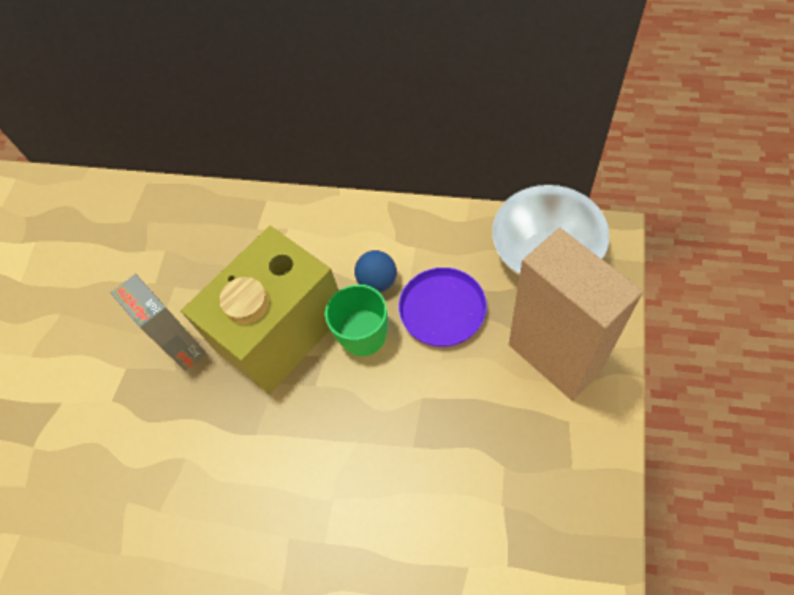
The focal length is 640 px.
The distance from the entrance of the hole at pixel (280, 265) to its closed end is 2.4 centimetres.
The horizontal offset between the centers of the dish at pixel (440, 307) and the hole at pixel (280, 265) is 13.3 centimetres.
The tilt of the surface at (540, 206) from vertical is 44 degrees.
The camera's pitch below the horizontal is 61 degrees.
